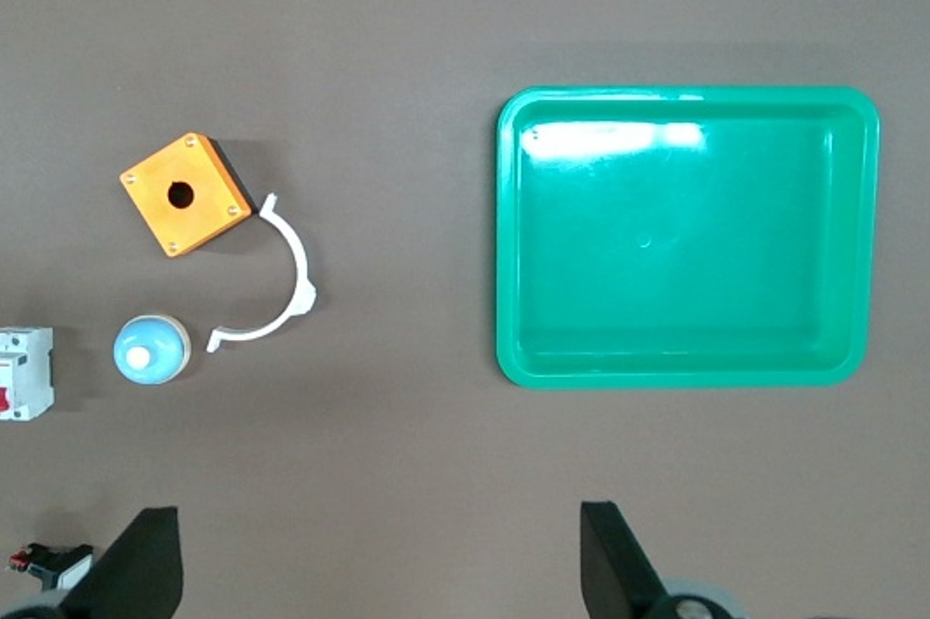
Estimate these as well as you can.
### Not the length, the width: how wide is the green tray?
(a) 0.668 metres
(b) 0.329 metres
b

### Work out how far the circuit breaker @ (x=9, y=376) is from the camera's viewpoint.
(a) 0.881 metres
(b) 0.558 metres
b

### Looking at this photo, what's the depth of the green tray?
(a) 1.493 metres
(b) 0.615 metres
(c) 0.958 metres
b

